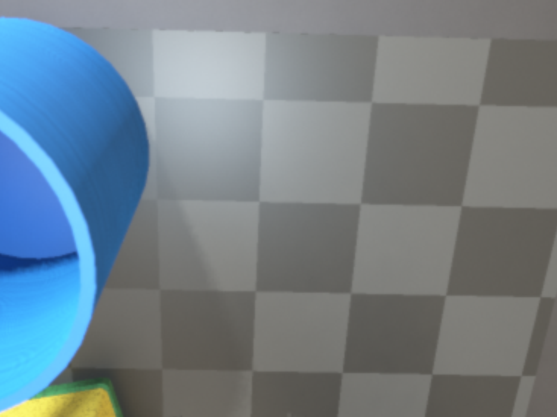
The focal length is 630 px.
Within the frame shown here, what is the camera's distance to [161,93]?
20.1 centimetres

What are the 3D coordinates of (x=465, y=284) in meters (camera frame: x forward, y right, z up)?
(0.233, 0.068, -0.028)

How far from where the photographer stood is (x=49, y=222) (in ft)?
0.690

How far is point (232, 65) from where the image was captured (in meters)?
0.200

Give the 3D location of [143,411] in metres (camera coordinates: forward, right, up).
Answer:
(0.246, -0.054, -0.082)

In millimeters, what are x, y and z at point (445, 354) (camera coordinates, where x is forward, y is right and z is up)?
(244, 64, -56)

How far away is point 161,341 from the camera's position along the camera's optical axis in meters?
0.235

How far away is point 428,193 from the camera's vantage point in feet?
0.720

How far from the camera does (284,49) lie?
0.653 feet

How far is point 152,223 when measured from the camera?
217mm

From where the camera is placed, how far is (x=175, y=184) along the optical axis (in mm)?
212

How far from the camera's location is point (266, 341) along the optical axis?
0.237 m
